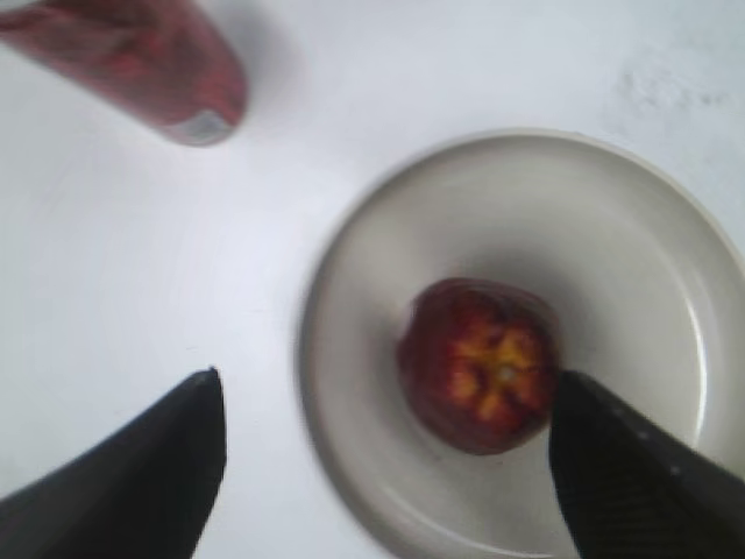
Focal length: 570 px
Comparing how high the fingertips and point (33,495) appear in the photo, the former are higher.
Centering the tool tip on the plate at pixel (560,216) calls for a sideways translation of 8 cm right.
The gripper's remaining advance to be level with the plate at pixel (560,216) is 16 cm.
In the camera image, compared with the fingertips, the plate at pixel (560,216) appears higher.
